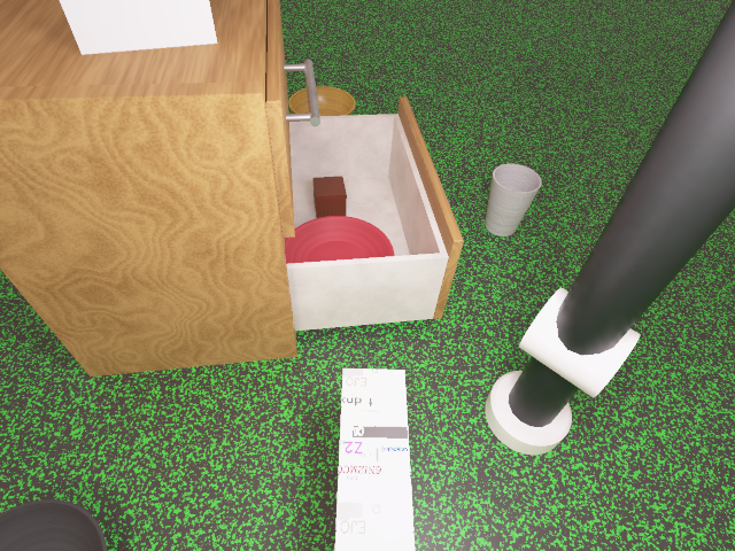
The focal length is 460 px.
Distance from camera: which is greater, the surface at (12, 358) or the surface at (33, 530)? surface at (12, 358)
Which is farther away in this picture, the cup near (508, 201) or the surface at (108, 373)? cup near (508, 201)
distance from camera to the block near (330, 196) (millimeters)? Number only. 706
